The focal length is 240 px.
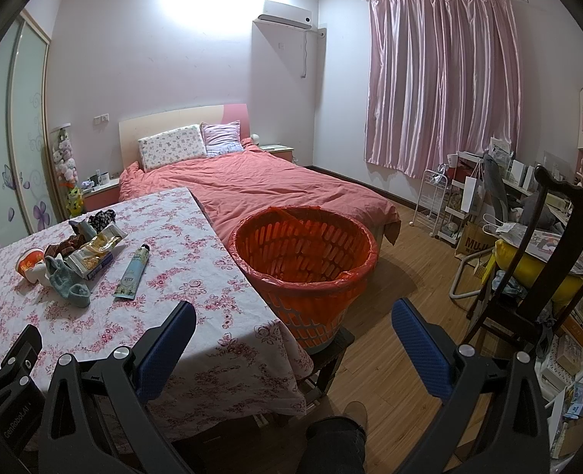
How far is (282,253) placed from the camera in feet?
1.899

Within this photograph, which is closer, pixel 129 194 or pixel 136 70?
pixel 129 194

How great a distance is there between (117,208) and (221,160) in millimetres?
1664

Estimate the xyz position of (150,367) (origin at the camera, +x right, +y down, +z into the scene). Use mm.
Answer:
(-49, 45, 62)

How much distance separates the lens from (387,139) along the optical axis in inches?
93.13

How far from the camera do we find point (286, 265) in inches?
23.53

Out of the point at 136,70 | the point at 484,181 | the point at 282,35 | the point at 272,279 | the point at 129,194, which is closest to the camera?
the point at 272,279

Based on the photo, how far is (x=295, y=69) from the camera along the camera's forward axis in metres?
2.631

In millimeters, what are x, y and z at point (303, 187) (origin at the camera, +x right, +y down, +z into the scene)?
(70, -297, 1415)

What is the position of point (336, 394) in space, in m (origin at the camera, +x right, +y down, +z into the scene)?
(0.177, 0.623, 0.776)

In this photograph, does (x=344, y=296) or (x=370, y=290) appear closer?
(x=344, y=296)

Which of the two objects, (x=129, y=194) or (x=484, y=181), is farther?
(x=129, y=194)

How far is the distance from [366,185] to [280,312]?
9.185 feet

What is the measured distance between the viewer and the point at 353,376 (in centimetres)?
84.3

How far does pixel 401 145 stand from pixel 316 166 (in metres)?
1.465

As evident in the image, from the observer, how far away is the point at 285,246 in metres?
0.574

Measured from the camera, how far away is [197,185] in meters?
1.499

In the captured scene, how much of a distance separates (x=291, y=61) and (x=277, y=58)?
0.730ft

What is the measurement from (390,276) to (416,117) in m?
1.694

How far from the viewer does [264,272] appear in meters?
0.547

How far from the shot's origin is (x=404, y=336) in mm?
93

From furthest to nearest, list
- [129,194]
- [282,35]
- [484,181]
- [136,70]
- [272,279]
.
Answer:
[282,35]
[136,70]
[129,194]
[484,181]
[272,279]

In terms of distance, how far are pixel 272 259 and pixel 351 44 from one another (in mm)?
3147
